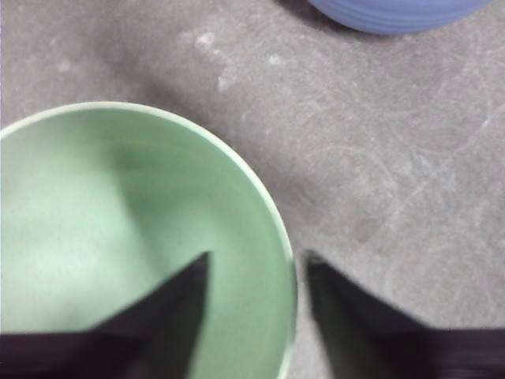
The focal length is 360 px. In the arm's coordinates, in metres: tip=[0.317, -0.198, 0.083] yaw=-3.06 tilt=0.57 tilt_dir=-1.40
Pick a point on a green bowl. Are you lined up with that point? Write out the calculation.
Green bowl: pixel (120, 189)
Spot straight below the gripper: (261, 263)
Gap right in the image: about -0.079 m
Gap up in the image: about 0.041 m
Image right, in the arm's axes = (cos(yaw), sin(yaw)) = (cos(-3.06), sin(-3.06)) = (-0.997, -0.082)
Image up, in the arm's axes = (-sin(yaw), cos(yaw)) = (0.082, -0.997)
Move = gap right * image right + gap up * image up = -0.079 * (-0.997, -0.082) + 0.041 * (0.082, -0.997) = (0.082, -0.034) m
Goal = tip + move = (0.317, -0.198) + (0.082, -0.034) = (0.399, -0.232) m
Distance to move = sqrt(0.082^2 + (-0.034)^2) = 0.089 m
Lined up (within 0.02 m)? 0.089 >= 0.02, so no
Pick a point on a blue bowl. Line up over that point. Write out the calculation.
Blue bowl: pixel (372, 16)
Spot straight below the gripper: (261, 263)
Gap right in the image: about 0.058 m
Gap up in the image: about 0.126 m
Image right, in the arm's axes = (cos(yaw), sin(yaw)) = (cos(-3.06), sin(-3.06)) = (-0.997, -0.082)
Image up, in the arm's axes = (-sin(yaw), cos(yaw)) = (0.082, -0.997)
Move = gap right * image right + gap up * image up = 0.058 * (-0.997, -0.082) + 0.126 * (0.082, -0.997) = (-0.047, -0.130) m
Goal = tip + move = (0.317, -0.198) + (-0.047, -0.130) = (0.270, -0.328) m
Distance to move = sqrt((-0.047)^2 + (-0.130)^2) = 0.138 m
Lined up already (within 0.02 m)? 0.138 >= 0.02, so no
